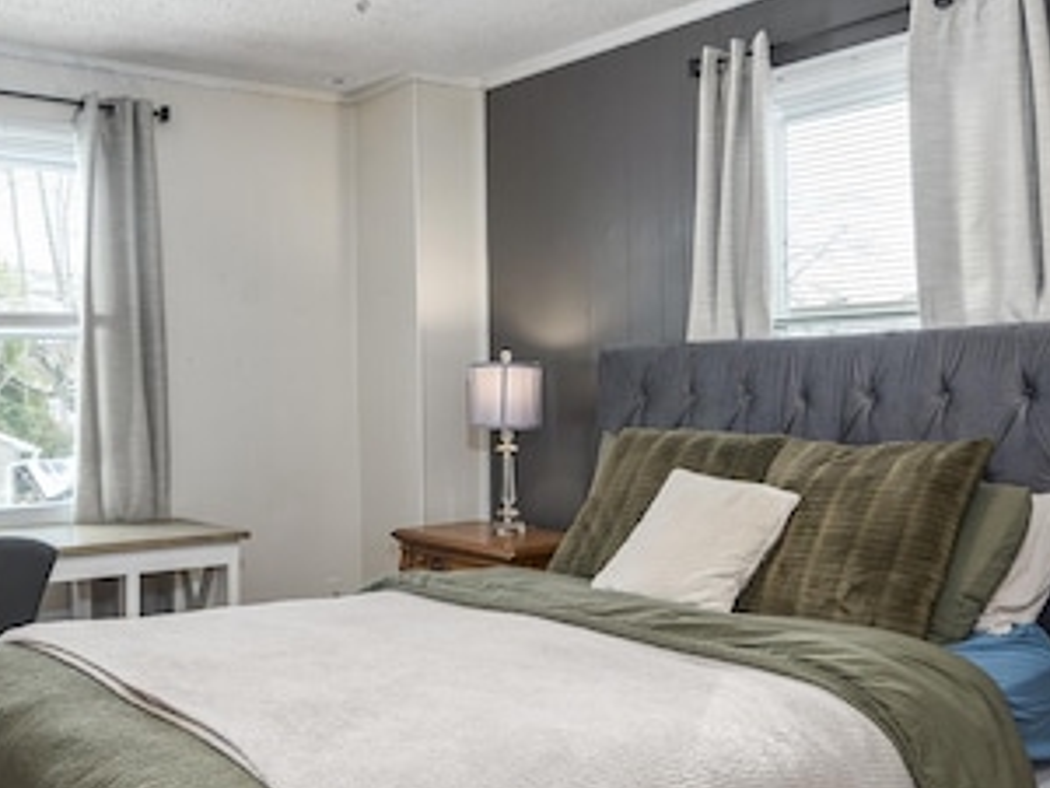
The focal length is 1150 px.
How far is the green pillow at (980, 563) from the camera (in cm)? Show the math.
Opposite edges: (1008, 484), (954, 643)
Real span ≈ 39.2 cm
Span in the image = √((1008 - 954)² + (643 - 484)²) = 168 px
Depth = focal length × real span / span in the image = 1150 × 39.2 / 168 = 268.3 cm
